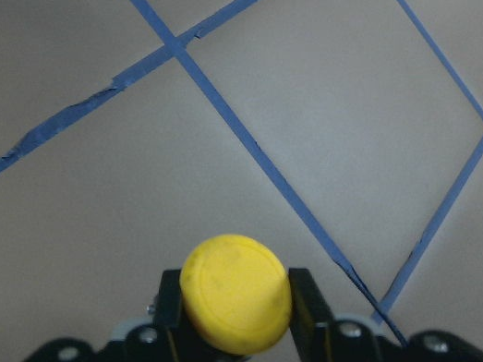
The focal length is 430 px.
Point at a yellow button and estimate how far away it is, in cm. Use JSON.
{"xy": [235, 283], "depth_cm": 14.0}
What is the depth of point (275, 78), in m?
0.319
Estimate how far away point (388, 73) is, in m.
0.373
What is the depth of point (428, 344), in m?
0.103
